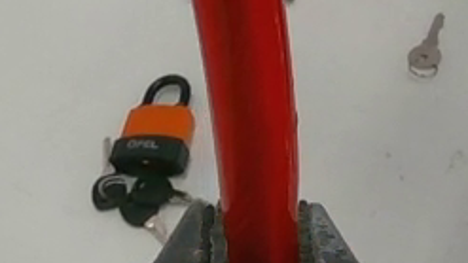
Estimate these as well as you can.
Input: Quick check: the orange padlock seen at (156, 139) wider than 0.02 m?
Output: yes
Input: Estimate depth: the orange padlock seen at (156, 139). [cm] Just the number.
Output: 44.4
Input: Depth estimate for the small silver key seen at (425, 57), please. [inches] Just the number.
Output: 18.0
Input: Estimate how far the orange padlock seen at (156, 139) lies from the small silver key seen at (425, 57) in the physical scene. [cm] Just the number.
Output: 17.1
